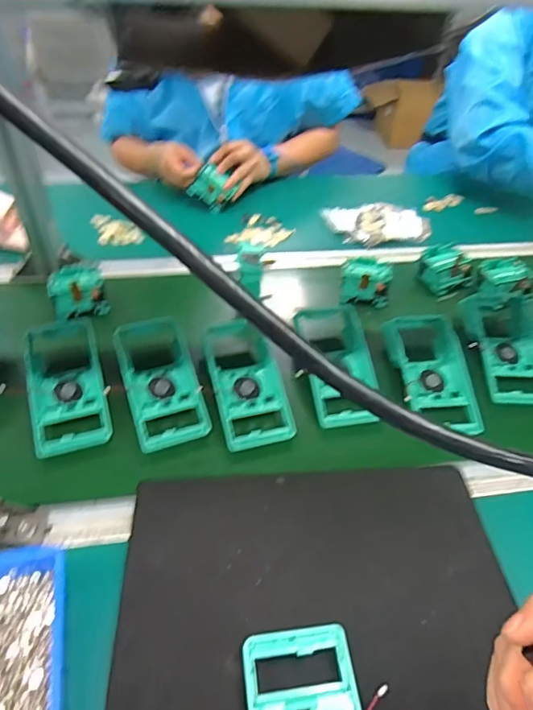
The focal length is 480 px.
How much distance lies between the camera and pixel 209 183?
912 millimetres

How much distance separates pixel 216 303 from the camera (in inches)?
43.17

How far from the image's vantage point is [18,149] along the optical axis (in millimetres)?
639

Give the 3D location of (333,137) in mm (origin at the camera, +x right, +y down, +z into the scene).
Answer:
(152, -493, 1093)

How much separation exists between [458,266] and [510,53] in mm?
495

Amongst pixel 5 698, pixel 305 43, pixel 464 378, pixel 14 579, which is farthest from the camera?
pixel 464 378

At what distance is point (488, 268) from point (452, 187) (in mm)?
393

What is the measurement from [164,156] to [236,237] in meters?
0.228

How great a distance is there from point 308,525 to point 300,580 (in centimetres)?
5.0

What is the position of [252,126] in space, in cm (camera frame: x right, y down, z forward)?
(-2.9, -46.2, 97.7)

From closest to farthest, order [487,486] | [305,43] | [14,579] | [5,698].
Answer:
1. [305,43]
2. [5,698]
3. [14,579]
4. [487,486]

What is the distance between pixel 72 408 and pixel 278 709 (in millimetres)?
383

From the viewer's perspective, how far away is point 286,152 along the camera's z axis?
1022 mm

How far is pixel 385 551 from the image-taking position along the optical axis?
0.448 meters

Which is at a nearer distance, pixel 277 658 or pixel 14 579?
pixel 277 658

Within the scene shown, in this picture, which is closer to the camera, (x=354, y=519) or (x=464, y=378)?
(x=354, y=519)

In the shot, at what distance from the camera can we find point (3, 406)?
583 mm

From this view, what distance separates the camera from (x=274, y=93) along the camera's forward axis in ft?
3.121

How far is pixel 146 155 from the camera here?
1.003 metres

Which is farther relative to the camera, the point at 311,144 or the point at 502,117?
the point at 311,144

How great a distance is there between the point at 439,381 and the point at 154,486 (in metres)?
0.379

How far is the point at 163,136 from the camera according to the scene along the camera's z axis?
3.330 ft

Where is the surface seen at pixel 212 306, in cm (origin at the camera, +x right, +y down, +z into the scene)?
(-12.4, -11.1, 110.5)
